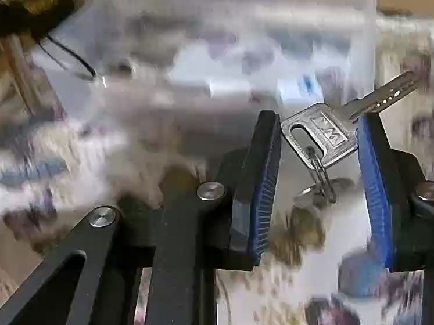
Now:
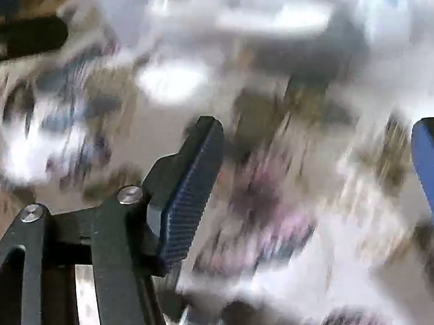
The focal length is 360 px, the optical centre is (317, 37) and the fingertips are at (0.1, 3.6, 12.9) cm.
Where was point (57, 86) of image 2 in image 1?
[13, 145]
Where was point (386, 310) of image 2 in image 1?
out of view
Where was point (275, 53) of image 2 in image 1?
[200, 132]
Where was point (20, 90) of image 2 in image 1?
out of view
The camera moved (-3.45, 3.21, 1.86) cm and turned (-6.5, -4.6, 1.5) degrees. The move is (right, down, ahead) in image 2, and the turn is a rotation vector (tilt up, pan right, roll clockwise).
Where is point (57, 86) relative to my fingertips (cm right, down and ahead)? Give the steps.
In image 1: (13, 145)
Lens distortion: too large to triangulate
Depth by eye ≈ 21.5 cm
Right of the camera ≈ -19.3 cm
Down from the camera ≈ 3.7 cm
From the fingertips = (right, down, depth) - fingertips = (-19.3, 3.7, 21.5) - (0.1, 3.6, 12.9) = (-19.4, 0.1, 8.6) cm
Between the fingers? no
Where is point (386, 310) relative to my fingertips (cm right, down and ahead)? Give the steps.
In image 1: out of view, so can't triangulate
Depth by eye ≈ 12.0 cm
Right of the camera ≈ 3.0 cm
Down from the camera ≈ 11.8 cm
From the fingertips = (right, down, depth) - fingertips = (3.0, 11.8, 12.0) - (0.1, 3.6, 12.9) = (2.9, 8.2, -0.9) cm
Between the fingers? no
